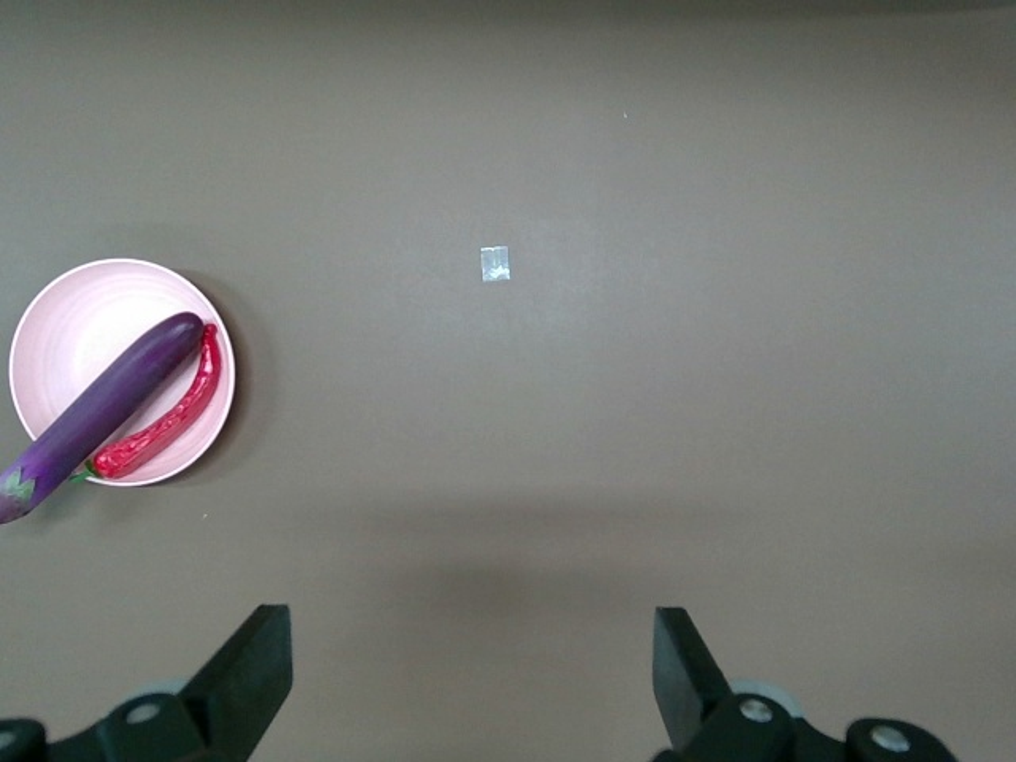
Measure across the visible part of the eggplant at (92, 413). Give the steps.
Real size ≈ 3.8 cm
Edges: (78, 398), (111, 432)
Size in pixels = √((111 - 78)² + (432 - 398)²) = 47 px
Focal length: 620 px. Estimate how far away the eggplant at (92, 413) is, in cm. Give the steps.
Distance = focal length · real size / size in pixels = 620 · 3.8 / 47 = 50.1 cm
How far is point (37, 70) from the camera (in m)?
0.547
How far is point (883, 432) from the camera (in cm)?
53.6
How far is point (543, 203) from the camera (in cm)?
53.8
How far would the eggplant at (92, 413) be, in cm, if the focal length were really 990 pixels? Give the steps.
Distance = focal length · real size / size in pixels = 990 · 3.8 / 47 = 80.0 cm
